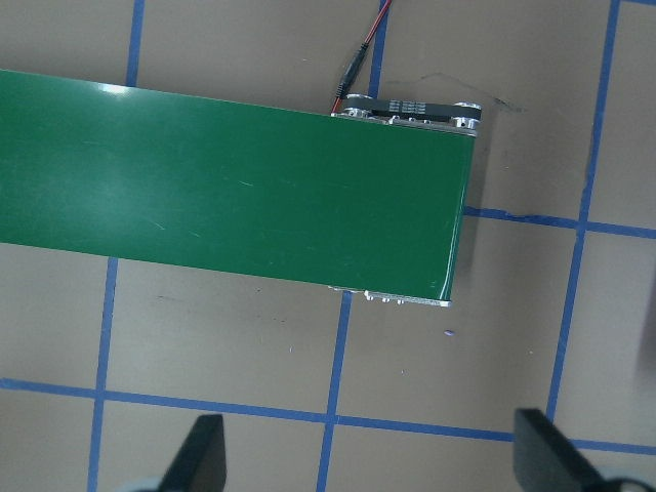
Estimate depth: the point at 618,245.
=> Seen from the camera, the point at 618,245 lies at a depth of 50.6 centimeters.
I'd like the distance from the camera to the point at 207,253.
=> From the lens, the point at 207,253 is about 42.0 centimeters away.
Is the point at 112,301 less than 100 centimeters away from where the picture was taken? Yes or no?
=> yes
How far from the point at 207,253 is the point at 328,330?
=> Going straight from the point at 328,330 to the point at 207,253 covers 15.8 centimeters.
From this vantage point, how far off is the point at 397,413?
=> The distance from the camera to the point at 397,413 is 51.2 centimeters.
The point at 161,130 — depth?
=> Relative to the camera, the point at 161,130 sits at a depth of 41.1 centimeters.
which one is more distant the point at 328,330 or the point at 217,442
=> Between the point at 328,330 and the point at 217,442, the one lying at greater depth is the point at 328,330.
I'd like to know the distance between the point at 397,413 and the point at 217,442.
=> The Euclidean distance from the point at 397,413 to the point at 217,442 measures 41.0 centimeters.
